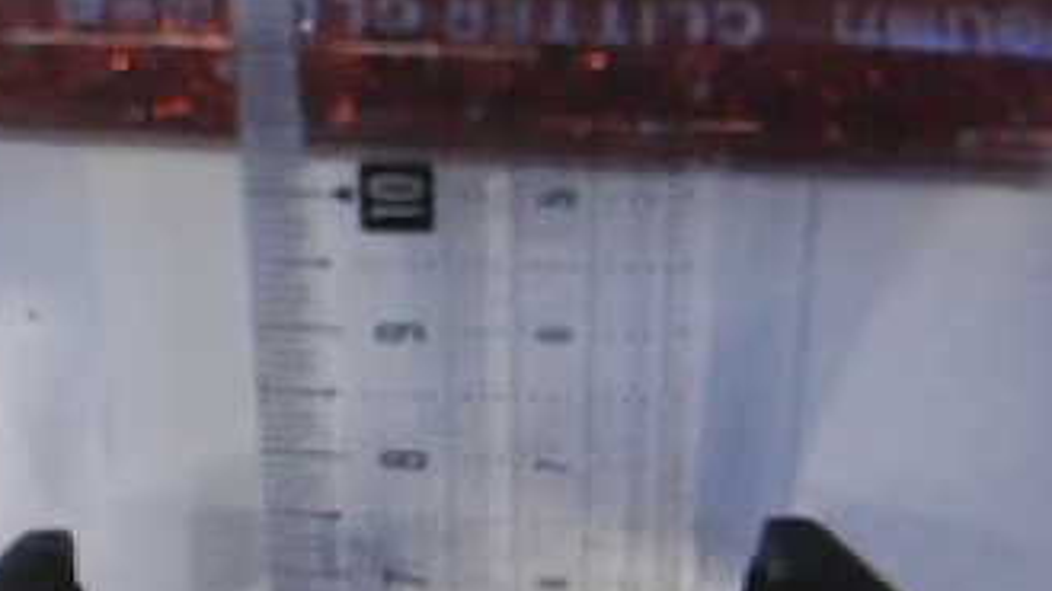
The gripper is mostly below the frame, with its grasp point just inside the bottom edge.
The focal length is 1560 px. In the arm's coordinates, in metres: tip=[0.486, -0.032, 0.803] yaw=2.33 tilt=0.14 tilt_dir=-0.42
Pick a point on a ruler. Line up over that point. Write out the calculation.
Ruler: at (462, 337)
Going straight down, the gripper lands at: (406, 556)
Gap right in the picture ≈ 0.004 m
Gap up in the picture ≈ 0.017 m
Picture right, in the arm's axes = (cos(yaw), sin(yaw)) = (cos(2.33), sin(2.33)) = (-0.688, 0.725)
Picture up, in the arm's axes = (-sin(yaw), cos(yaw)) = (-0.725, -0.688)
Move = gap right * picture right + gap up * picture up = 0.004 * (-0.688, 0.725) + 0.017 * (-0.725, -0.688) = (-0.015, -0.009) m
Goal = tip + move = (0.486, -0.032) + (-0.015, -0.009) = (0.471, -0.041) m
Distance to move = sqrt((-0.015)^2 + (-0.009)^2) = 0.017 m
Lined up before the move (within 0.02 m)? 0.017 < 0.02, so yes
